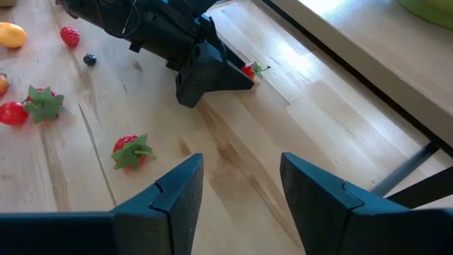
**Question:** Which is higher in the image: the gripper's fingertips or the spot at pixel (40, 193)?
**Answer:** The gripper's fingertips are higher in the image.

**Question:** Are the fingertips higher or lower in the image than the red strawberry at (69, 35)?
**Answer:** In the image, the fingertips appear lower than the red strawberry at (69, 35).

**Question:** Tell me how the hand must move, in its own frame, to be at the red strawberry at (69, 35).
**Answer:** 8.8 inches left, 2.5 inches up and 9.6 inches forward in the gripper frame.

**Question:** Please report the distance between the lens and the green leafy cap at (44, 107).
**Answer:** It's about 9.4 inches away.

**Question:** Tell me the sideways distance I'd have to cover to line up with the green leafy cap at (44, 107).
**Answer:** 7.8 inches left to line up with the green leafy cap at (44, 107).

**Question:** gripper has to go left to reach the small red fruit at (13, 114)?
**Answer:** yes

